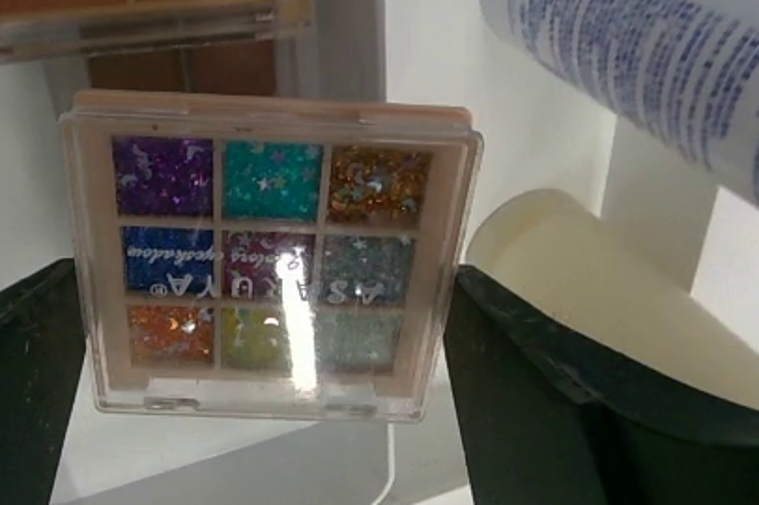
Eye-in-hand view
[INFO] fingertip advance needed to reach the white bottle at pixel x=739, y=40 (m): 0.008
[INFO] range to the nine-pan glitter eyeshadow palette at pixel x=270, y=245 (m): 0.132
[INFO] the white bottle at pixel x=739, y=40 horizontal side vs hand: right
